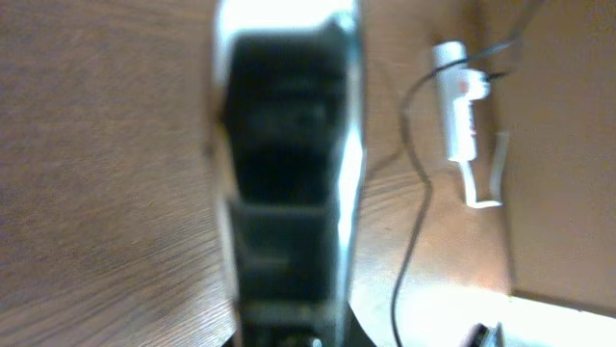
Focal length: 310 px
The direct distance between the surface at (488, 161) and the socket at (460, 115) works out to 10in.
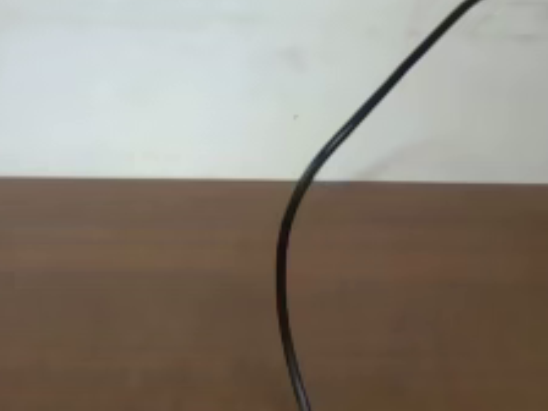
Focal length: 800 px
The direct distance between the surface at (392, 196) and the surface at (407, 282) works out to 5in.
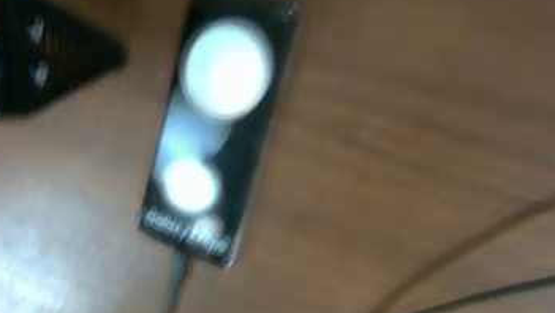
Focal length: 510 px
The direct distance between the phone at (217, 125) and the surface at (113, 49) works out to 3in.
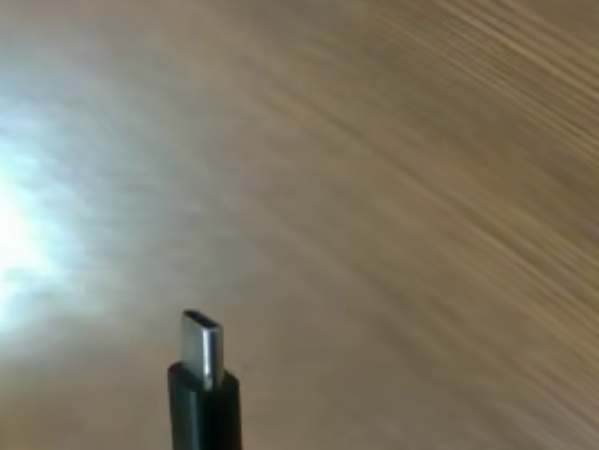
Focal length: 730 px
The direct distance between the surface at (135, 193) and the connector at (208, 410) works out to 7in.
